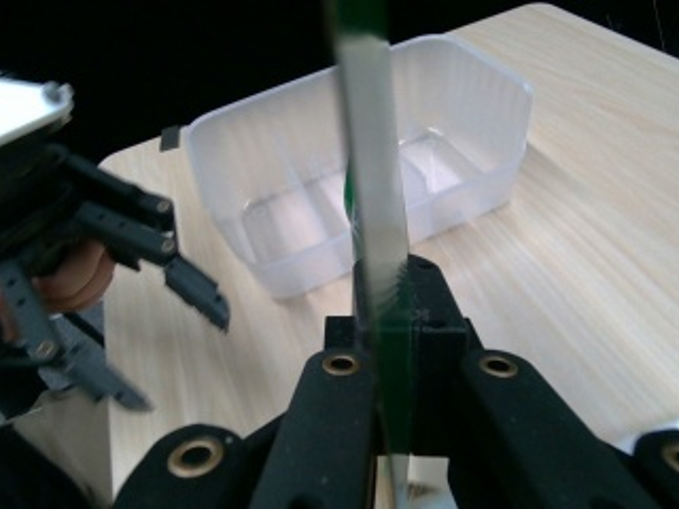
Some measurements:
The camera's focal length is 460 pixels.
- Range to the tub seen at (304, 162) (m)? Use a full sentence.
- The range from the camera to the tub seen at (304, 162) is 0.421 m.
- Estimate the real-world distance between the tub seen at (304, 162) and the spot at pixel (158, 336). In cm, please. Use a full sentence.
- The straight-line distance between the tub seen at (304, 162) and the spot at pixel (158, 336) is 19.4 cm.
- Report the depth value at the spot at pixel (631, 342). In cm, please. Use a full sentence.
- In this image, the depth of the spot at pixel (631, 342) is roughly 27.7 cm.
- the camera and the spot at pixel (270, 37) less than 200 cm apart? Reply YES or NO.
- YES
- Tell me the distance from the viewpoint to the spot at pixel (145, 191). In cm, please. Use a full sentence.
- Looking through the camera, the spot at pixel (145, 191) is about 22.9 cm away.
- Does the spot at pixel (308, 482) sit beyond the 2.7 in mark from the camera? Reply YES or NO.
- NO
